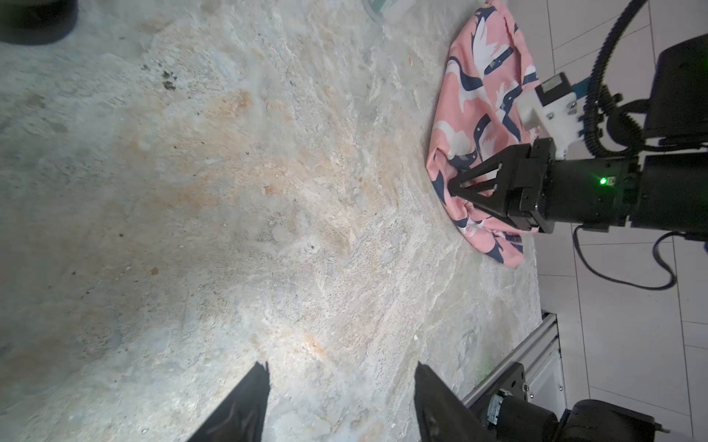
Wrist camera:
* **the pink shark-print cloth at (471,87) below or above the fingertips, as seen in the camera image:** Above.
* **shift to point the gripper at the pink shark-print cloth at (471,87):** Right by 19.1 centimetres; up by 10.5 centimetres.
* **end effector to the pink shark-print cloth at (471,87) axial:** 34.3 centimetres.
